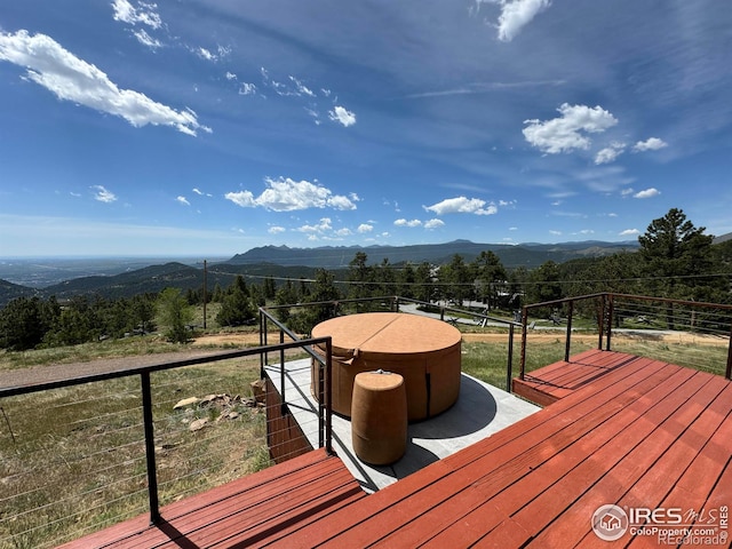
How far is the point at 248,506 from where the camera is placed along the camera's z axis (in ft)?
6.68

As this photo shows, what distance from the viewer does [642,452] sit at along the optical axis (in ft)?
8.33

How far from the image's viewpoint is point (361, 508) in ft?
6.49

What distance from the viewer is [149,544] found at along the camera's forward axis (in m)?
1.77

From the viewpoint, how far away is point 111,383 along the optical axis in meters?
9.40

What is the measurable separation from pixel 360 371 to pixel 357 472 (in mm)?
1022

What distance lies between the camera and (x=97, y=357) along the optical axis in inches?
528

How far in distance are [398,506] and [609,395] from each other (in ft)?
9.53

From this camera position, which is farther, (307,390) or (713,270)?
(713,270)

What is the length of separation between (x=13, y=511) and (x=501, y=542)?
5.63 m

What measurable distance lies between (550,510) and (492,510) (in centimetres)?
35

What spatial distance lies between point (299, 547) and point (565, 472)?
1822mm

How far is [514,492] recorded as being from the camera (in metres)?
2.09

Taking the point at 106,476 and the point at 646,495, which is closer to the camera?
the point at 646,495

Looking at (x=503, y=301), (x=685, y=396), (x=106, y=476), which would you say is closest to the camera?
(x=685, y=396)

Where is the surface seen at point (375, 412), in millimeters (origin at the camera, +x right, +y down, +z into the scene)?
(86, 1213, 2902)

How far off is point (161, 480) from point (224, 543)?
3.65 m

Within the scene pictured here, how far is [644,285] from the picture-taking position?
24.1m

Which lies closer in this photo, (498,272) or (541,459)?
(541,459)

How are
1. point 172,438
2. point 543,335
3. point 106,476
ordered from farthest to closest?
point 543,335, point 172,438, point 106,476

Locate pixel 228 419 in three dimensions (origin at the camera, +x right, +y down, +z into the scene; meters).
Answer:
(-2.61, 2.74, 6.25)

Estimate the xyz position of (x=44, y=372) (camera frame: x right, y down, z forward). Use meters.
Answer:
(-11.04, 3.35, 11.31)

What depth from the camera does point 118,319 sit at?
123ft
